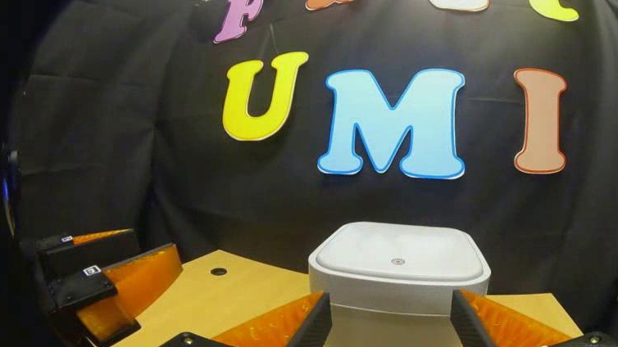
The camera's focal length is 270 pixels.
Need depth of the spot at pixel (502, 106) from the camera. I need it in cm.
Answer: The camera is 45.2 centimetres from the spot at pixel (502, 106).
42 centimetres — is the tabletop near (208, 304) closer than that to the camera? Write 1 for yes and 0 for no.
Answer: 0
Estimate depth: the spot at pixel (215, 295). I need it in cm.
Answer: 59.7 centimetres, roughly.
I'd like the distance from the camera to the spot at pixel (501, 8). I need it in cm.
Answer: Roughly 43.5 centimetres.
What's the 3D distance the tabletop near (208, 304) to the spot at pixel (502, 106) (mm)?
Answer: I get 892 millimetres.
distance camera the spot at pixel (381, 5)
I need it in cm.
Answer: I'd estimate 60.0 centimetres.
